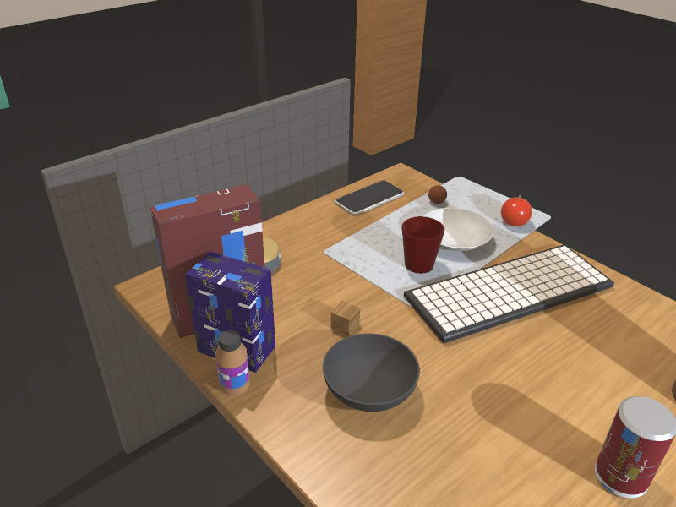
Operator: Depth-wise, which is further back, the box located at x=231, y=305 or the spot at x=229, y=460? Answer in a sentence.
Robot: The spot at x=229, y=460 is further away.
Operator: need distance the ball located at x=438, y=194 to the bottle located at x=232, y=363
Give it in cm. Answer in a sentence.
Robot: My estimate is 64.0 centimetres.
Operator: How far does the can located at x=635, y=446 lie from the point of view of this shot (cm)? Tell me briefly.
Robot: 73.7 centimetres or so.
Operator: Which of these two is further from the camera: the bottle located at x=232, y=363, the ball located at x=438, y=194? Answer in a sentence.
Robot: I think the ball.
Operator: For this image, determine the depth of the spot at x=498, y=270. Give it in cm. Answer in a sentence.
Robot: I'd estimate 114.0 centimetres.
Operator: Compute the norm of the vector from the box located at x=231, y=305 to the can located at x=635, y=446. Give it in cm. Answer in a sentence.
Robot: The distance is about 54.4 centimetres.
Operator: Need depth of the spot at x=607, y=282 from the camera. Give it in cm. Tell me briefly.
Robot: Maybe 112.1 centimetres.
